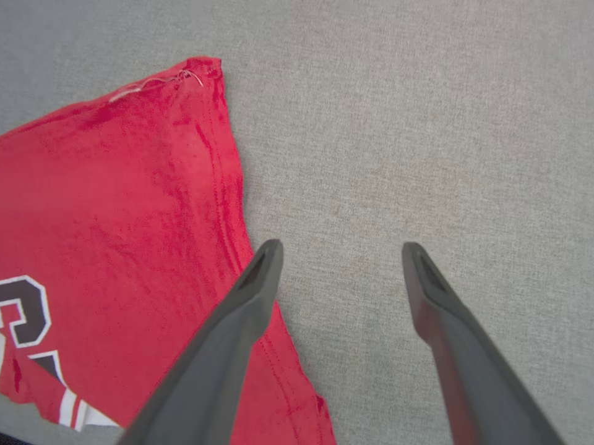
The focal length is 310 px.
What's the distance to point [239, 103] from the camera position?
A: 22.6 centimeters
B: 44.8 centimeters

A: 22.6 centimeters

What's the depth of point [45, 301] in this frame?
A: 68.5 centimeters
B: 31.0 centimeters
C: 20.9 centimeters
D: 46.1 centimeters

C: 20.9 centimeters

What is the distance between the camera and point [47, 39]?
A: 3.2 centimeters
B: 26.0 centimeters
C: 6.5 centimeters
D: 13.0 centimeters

B: 26.0 centimeters

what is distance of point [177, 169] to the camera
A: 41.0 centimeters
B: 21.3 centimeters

B: 21.3 centimeters

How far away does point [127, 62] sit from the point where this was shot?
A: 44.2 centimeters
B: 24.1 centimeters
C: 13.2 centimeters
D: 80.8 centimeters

B: 24.1 centimeters

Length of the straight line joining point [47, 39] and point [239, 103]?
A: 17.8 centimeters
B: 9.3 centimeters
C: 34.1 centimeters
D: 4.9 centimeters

A: 17.8 centimeters

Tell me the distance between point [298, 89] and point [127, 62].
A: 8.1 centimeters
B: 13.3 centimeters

B: 13.3 centimeters

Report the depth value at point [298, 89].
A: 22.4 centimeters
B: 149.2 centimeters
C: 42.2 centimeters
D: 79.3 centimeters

A: 22.4 centimeters

